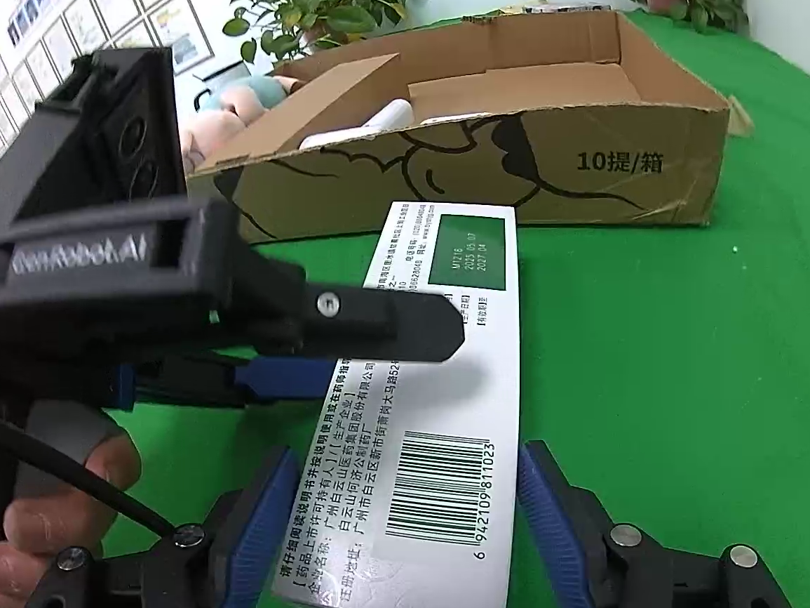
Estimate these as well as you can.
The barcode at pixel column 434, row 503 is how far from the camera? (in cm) 12 centimetres
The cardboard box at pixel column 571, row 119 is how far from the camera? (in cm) 19 centimetres
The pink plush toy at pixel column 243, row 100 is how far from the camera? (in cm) 35 centimetres
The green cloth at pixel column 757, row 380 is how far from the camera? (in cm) 15 centimetres
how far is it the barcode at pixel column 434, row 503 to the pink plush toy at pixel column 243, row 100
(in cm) 40 centimetres
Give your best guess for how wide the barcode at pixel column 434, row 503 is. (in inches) 1 inch
